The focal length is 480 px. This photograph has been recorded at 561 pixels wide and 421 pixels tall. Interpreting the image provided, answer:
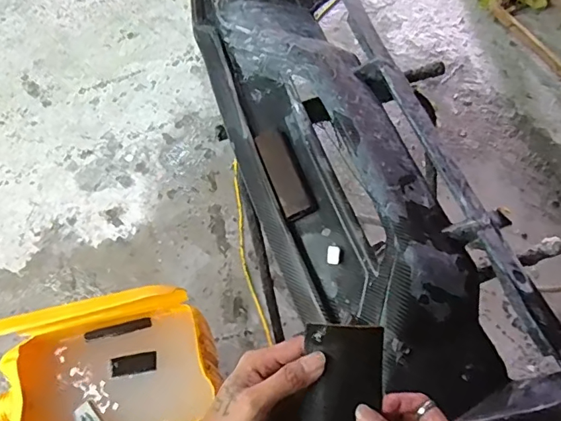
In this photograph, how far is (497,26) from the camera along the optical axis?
6.970ft

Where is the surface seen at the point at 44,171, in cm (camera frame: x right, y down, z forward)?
(-86.7, -14.5, 176.7)

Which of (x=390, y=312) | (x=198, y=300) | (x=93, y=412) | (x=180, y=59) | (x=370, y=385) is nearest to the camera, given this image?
(x=370, y=385)

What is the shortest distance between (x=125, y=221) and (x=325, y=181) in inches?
43.78

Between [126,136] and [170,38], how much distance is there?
0.504 meters

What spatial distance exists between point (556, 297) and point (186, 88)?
152.6 cm

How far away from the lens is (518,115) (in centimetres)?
188.8

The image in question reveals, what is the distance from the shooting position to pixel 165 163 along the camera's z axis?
5.828 ft

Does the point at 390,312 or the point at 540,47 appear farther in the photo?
the point at 540,47

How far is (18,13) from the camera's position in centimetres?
212.4

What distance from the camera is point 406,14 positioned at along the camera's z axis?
2150 millimetres

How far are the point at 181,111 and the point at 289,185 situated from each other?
126.3 centimetres

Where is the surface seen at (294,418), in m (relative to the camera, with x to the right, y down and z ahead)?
(0.012, 0.176, 0.407)

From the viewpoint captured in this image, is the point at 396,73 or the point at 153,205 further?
the point at 153,205

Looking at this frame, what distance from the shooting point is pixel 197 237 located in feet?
5.357

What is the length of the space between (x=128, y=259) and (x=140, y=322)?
0.600 metres

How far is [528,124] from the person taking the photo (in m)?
1.865

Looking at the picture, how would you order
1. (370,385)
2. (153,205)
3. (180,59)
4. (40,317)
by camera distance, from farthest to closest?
1. (180,59)
2. (153,205)
3. (40,317)
4. (370,385)

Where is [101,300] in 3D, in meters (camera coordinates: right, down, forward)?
(-0.297, 0.150, 0.798)

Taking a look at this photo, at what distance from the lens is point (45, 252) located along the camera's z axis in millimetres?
1610

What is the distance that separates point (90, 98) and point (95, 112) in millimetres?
76

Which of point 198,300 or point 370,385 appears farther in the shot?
point 198,300

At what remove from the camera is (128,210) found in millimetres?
1678
